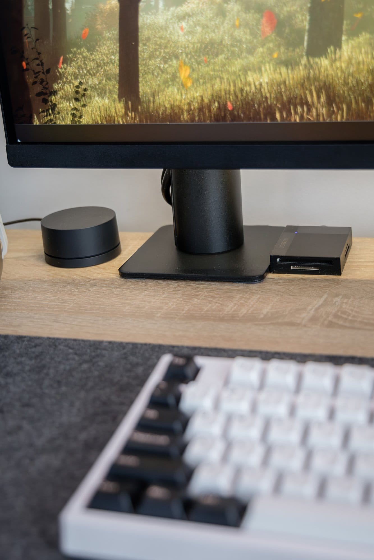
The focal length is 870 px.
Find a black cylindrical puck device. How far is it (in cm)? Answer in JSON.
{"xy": [80, 237], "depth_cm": 66.1}
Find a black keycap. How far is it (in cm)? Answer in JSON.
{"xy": [151, 469], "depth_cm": 41.6}
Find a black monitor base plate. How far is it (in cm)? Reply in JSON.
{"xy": [204, 266], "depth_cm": 63.6}
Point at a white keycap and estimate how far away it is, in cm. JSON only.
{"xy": [212, 480], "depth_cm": 41.0}
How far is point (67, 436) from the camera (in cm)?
46.3
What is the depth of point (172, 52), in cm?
60.1
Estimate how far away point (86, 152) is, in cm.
63.0
